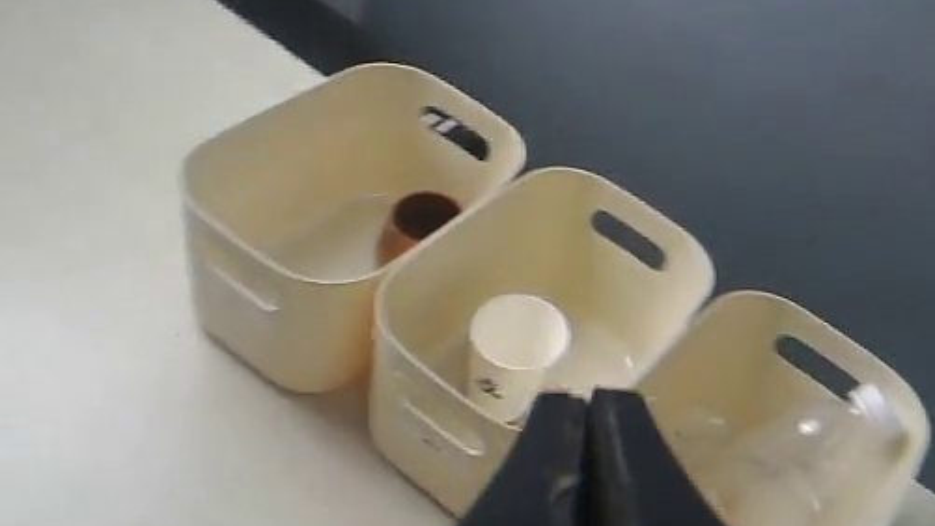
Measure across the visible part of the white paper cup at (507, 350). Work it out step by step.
Real size ≈ 6.7 cm
Endpoints: (471, 326), (545, 376)
Size in pixels = √((545 - 471)² + (376 - 326)²) = 89 px
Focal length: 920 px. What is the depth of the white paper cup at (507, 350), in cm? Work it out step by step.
Depth = focal length × real size / size in pixels = 920 × 6.7 / 89 = 69.3 cm
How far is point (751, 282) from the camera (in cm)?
122.5
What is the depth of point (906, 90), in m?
0.995
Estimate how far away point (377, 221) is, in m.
0.843
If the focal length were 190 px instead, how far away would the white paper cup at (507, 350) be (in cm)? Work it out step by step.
Depth = focal length × real size / size in pixels = 190 × 6.7 / 89 = 14.3 cm
